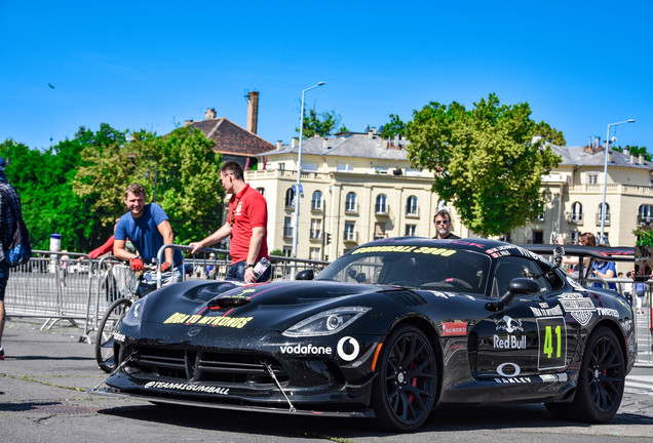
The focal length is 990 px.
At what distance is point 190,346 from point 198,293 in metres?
0.79

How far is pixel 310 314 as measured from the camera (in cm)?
585

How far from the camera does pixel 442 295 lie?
6.55 meters

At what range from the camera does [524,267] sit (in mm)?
7672

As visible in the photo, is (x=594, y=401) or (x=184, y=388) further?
(x=594, y=401)

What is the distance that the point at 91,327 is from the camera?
13109mm

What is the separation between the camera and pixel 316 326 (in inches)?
227

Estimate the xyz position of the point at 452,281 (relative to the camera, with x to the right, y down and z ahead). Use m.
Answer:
(0.90, 0.43, 7.09)

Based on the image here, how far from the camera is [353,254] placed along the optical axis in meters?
7.77

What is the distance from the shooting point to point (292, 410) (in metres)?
5.54

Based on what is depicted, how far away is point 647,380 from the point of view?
1190 centimetres

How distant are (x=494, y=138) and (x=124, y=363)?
74.6 meters

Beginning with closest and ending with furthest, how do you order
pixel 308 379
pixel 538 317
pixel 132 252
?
pixel 308 379 → pixel 538 317 → pixel 132 252

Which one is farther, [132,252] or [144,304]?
[132,252]

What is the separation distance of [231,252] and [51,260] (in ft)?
17.2

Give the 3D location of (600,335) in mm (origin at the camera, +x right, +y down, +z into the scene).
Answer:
(2175, 910, 7848)

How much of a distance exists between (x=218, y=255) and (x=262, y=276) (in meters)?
4.14

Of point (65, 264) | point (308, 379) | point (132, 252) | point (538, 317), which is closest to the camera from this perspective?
point (308, 379)

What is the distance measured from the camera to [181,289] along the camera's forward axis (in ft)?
22.0

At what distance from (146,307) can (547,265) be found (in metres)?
3.32

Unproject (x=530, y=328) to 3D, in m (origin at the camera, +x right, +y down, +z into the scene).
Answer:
(1.46, 0.77, 7.08)

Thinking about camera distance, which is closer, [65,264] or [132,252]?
[132,252]

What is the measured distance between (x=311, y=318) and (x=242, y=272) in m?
3.24
